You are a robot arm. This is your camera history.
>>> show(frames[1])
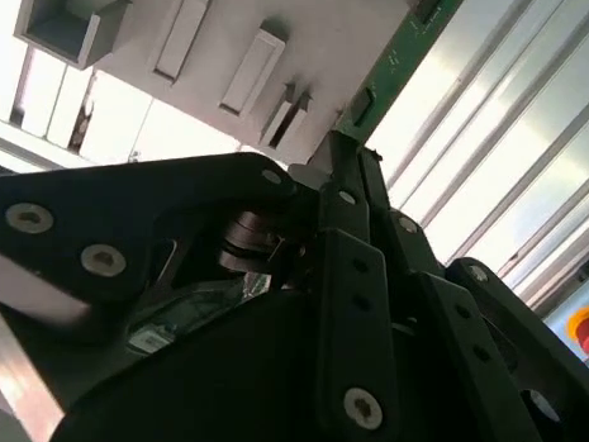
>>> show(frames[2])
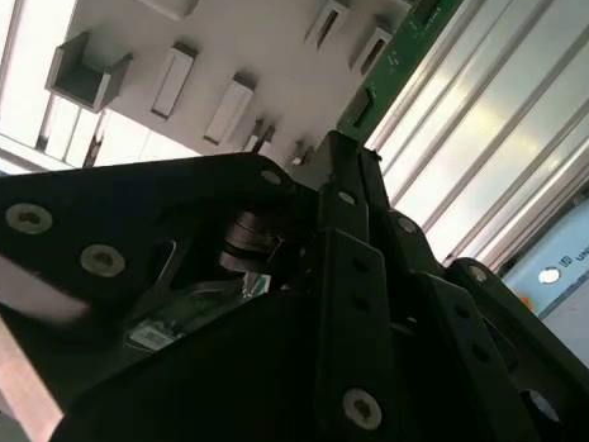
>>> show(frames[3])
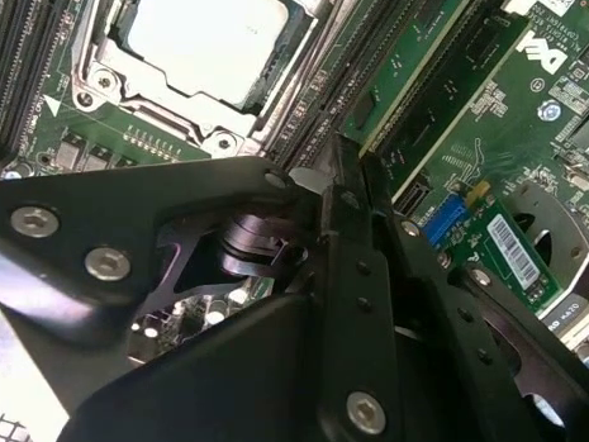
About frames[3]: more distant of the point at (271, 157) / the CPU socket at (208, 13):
The point at (271, 157).
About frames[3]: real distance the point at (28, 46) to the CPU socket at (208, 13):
6.5 cm.
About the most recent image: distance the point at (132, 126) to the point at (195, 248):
9.4 cm.
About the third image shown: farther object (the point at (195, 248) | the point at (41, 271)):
The point at (195, 248).
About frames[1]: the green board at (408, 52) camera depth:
17.1 cm.
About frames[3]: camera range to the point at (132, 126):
18.7 cm.
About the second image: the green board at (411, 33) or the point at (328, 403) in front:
The point at (328, 403).
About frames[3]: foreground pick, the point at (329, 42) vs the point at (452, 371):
The point at (452, 371).
